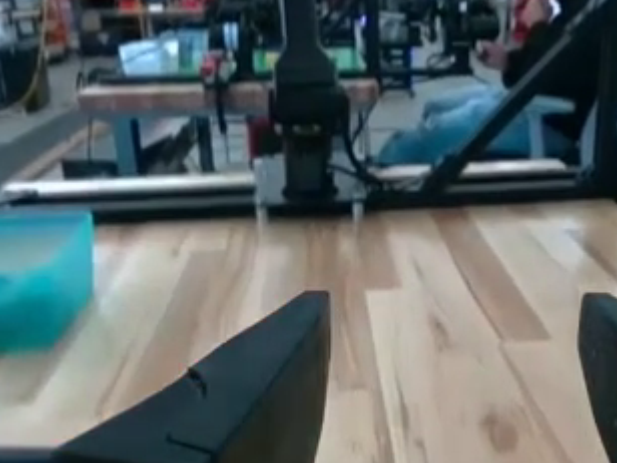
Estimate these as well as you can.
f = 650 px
> Between the spot at x=331, y=459 and the spot at x=99, y=191, which is further from where the shot was taken?
A) the spot at x=331, y=459
B) the spot at x=99, y=191
B
> What is the direct line distance between the spot at x=331, y=459 and the spot at x=559, y=417?
A) 896 mm
B) 141 mm
C) 261 mm
D) 484 mm
B
> From where this photo was taken, how far away is the spot at x=301, y=63?
A) 445 mm
B) 698 mm
B
> what depth is the spot at x=59, y=427 at
A) 801 mm
B) 422 mm
C) 1519 mm
D) 222 mm
B
> The spot at x=99, y=191 from the spot at x=301, y=63, distance?
A) 1301 mm
B) 619 mm
C) 295 mm
C
> Say the depth of the spot at x=439, y=221.
A) 257 mm
B) 707 mm
C) 1175 mm
D) 426 mm
B
> closer one? the spot at x=559, y=417 / the spot at x=115, y=307
A) the spot at x=115, y=307
B) the spot at x=559, y=417
B
